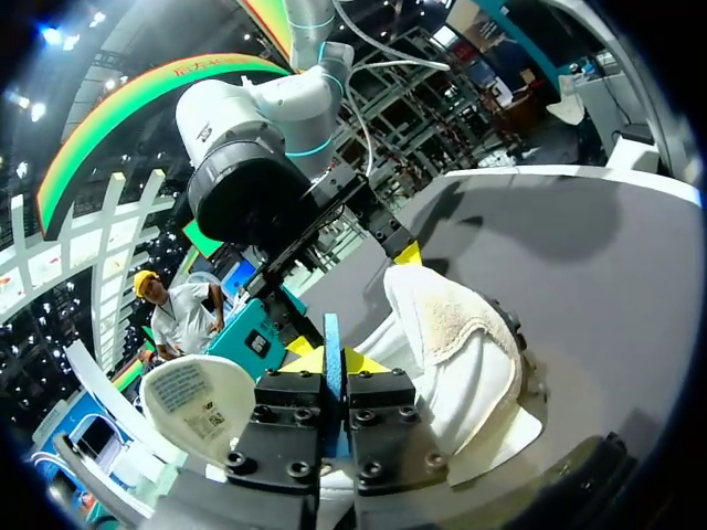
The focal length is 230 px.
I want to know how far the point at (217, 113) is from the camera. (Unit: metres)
0.17 m
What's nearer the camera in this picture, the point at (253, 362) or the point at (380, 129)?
the point at (253, 362)
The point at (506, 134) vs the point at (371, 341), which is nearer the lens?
the point at (371, 341)
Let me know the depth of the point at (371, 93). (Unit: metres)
1.79 m
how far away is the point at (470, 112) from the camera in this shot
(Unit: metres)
1.97 m
